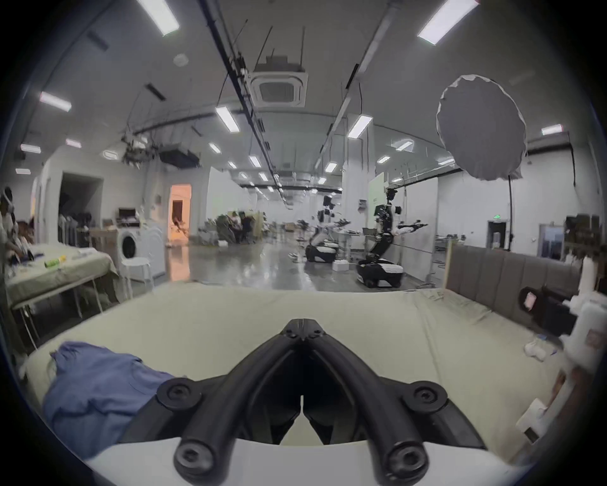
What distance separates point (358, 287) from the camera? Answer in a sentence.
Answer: The depth is 2.58 m.
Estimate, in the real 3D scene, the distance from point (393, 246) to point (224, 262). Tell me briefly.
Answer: Around 3.75 m, point to point.
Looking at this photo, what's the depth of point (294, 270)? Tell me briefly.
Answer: About 3.46 m.
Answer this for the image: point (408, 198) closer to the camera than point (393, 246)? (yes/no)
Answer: Yes.
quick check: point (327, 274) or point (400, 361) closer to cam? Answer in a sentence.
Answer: Pretty sure it's point (400, 361).
